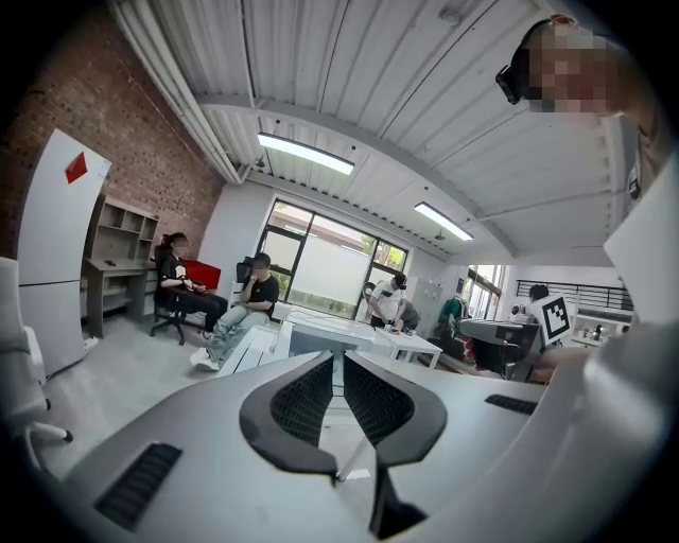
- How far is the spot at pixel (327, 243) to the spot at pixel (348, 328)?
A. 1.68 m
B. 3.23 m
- B
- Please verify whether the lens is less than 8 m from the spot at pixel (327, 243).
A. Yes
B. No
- A
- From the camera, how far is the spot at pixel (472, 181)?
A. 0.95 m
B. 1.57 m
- B
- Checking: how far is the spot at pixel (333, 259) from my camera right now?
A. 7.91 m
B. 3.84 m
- B
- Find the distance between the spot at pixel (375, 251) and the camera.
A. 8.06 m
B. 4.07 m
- B
